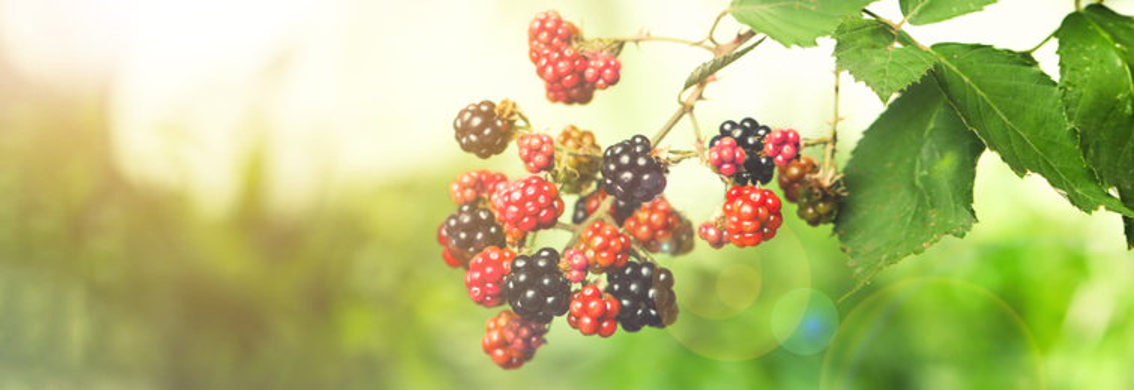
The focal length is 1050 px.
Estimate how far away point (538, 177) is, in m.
0.29
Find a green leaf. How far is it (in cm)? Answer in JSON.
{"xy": [907, 182], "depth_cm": 30.9}
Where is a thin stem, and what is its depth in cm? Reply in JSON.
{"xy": [700, 86], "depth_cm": 29.0}
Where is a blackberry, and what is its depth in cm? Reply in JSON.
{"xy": [538, 287], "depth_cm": 29.0}
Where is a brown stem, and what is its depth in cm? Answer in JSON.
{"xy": [831, 140], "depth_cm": 29.2}
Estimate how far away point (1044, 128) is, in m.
0.26
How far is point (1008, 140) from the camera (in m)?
0.27
